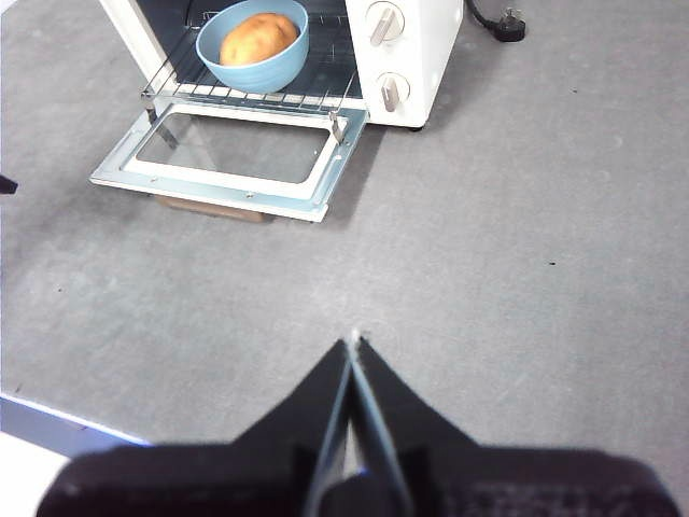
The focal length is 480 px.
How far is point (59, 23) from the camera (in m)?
0.863
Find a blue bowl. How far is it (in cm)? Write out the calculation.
Pixel: (267, 75)
Edge pixels: (196, 46), (308, 46)
Span in pixels = 308 − 196 = 112 px
Actual span ≈ 11.5 cm
Distance from the camera = focal length × actual span ÷ span in pixels = 480 × 11.5 ÷ 112 = 49.3 cm
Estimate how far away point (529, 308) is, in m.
0.437
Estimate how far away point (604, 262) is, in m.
0.449
